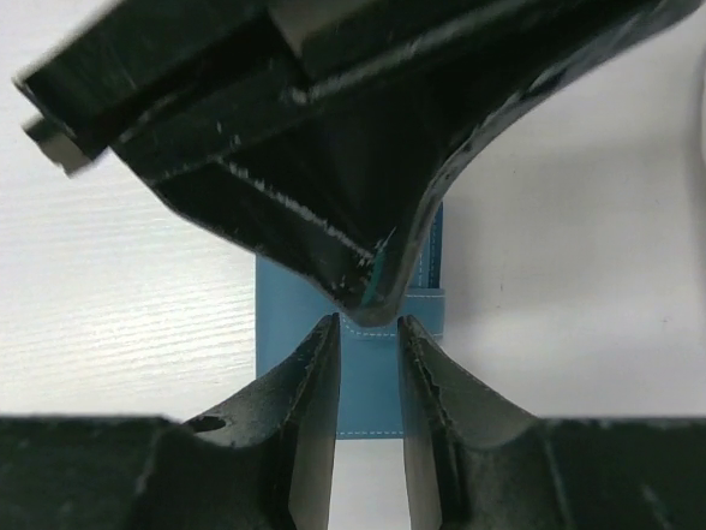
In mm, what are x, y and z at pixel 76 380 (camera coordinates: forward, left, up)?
(236, 123, -52)

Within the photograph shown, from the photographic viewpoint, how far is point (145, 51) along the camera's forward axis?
7.4 cm

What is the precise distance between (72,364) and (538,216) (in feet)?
0.717

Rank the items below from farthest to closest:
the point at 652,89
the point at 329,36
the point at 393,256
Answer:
1. the point at 652,89
2. the point at 393,256
3. the point at 329,36

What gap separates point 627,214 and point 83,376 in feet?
0.837

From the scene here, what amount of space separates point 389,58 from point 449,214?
16.4 cm

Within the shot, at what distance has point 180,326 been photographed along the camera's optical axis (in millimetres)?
234

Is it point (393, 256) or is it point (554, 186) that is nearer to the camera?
point (393, 256)

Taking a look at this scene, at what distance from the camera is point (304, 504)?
0.071 meters

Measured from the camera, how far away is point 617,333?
0.766 ft

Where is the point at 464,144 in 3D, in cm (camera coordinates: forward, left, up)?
(8.7, -1.9, 2.0)

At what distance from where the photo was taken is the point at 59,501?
3.2cm

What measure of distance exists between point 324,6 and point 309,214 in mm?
53

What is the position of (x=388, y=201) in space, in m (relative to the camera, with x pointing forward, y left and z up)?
(0.110, -0.008, 0.013)

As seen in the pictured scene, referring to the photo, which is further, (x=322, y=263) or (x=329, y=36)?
(x=322, y=263)

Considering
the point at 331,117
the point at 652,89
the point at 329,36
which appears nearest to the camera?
the point at 329,36

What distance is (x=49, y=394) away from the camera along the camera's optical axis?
0.775 ft

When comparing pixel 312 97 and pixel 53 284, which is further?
pixel 53 284

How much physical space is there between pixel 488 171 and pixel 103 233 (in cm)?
17.1

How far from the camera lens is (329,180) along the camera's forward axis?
110mm

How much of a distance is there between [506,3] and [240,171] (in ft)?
0.201

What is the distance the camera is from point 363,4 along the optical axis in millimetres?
66

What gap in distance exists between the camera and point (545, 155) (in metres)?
0.228
